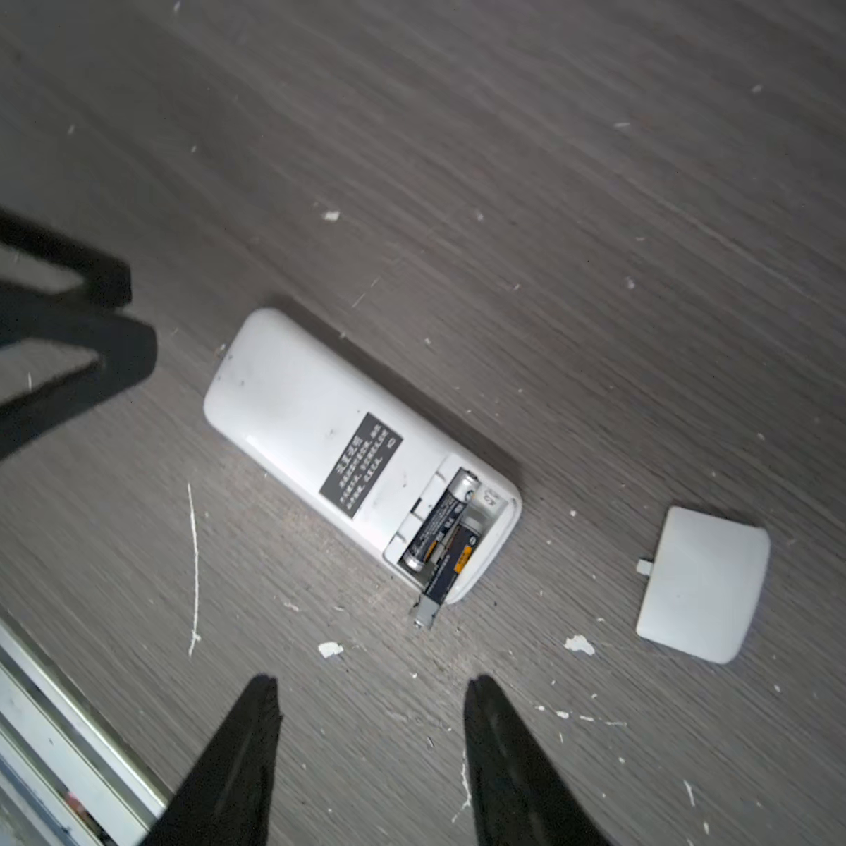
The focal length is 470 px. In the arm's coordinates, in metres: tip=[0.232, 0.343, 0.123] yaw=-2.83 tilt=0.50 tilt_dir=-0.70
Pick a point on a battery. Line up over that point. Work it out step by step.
Battery: at (458, 495)
Where the gripper would land: (437, 559)
Gap right in the image ~ 0.007 m
Gap up in the image ~ 0.023 m
Image right, in the arm's axes = (cos(yaw), sin(yaw)) = (cos(-2.83), sin(-2.83)) = (-0.952, -0.307)
Image up, in the arm's axes = (-sin(yaw), cos(yaw)) = (0.307, -0.952)
Move = gap right * image right + gap up * image up = 0.007 * (-0.952, -0.307) + 0.023 * (0.307, -0.952) = (0.000, -0.024) m
Goal = tip + move = (0.232, 0.343) + (0.000, -0.024) = (0.232, 0.319) m
Distance to move = sqrt(0.000**2 + (-0.024)**2) = 0.024 m
Already lined up (within 0.02 m)? 0.024 >= 0.02, so no
